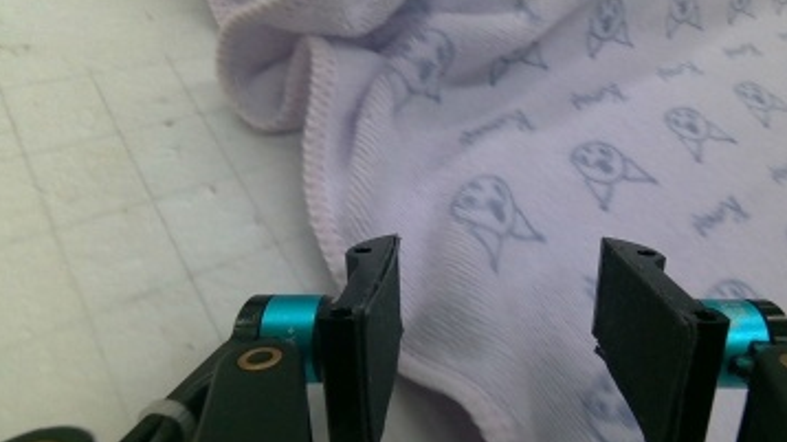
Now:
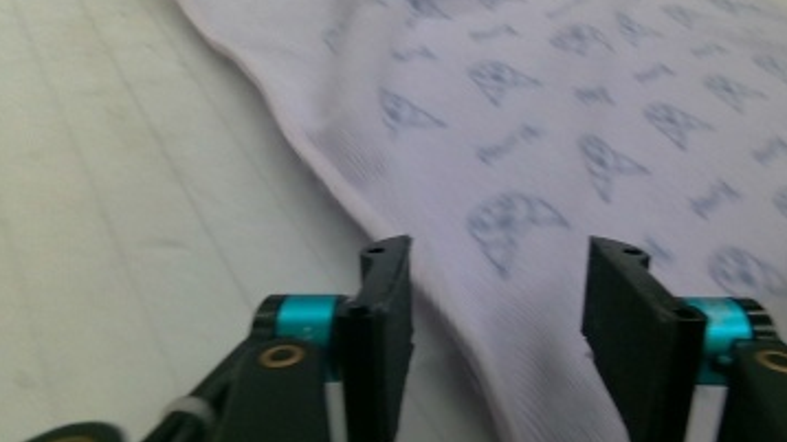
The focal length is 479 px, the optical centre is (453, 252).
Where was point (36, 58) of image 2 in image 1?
[50, 223]
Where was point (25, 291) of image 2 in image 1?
out of view
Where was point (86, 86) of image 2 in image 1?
[129, 279]
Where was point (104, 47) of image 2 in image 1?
[145, 191]
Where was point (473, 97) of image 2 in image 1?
hidden
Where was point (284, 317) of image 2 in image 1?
on the gripper
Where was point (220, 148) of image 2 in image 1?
hidden
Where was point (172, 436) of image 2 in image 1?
on the gripper
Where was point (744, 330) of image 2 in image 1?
on the gripper
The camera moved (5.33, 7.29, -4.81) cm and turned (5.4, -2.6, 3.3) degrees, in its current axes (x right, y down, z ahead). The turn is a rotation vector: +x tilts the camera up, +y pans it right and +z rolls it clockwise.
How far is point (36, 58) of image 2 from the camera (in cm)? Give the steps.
Match in image 1: (50, 223)
Lens distortion: small
Corrected for the turn = (50, 223) rotated by (-5.4, 2.6, -3.3) degrees = (86, 290)
Shift in y = 290 - 58 = 232 px
Pixels from centre = 290 - 252 = 38 px
Depth = (focal length * move down - pixels from centre * move ahead) / shift = (479 * 7.29 - 38 * (-4.81)) / 232 = (3491.91 - (-182.78)) / 232 = 3674.69 / 232 = 15.8 cm
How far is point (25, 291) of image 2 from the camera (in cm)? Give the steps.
Match in image 1: out of view, so can't triangulate
Estimated depth ~ 10.7 cm
